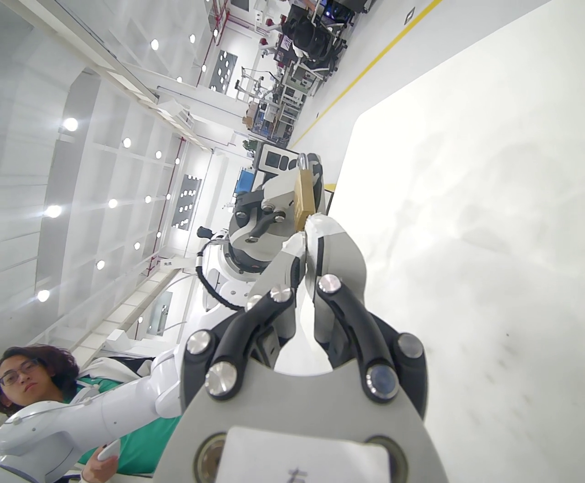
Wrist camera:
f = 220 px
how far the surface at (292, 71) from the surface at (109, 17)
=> 3.78 m
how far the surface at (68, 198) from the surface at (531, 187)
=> 6.39 m
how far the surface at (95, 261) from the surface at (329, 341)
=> 7.32 m
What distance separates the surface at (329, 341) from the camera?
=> 0.09 m
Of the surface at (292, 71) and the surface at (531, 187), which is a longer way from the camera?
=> the surface at (292, 71)
